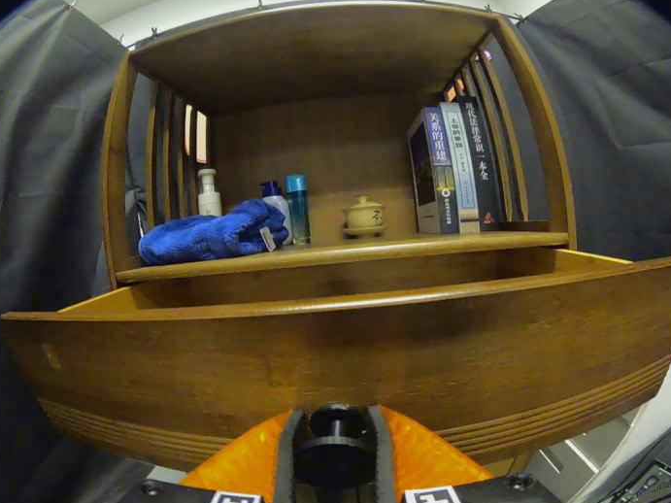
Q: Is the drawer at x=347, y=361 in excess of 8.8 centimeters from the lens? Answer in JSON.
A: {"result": true}
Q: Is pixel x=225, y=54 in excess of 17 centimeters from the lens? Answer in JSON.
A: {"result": true}
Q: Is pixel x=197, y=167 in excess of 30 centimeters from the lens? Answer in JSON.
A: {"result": true}
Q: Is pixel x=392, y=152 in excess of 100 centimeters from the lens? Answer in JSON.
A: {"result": false}
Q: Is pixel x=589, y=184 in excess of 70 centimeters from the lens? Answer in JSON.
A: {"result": true}
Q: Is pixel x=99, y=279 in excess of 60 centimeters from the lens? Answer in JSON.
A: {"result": true}
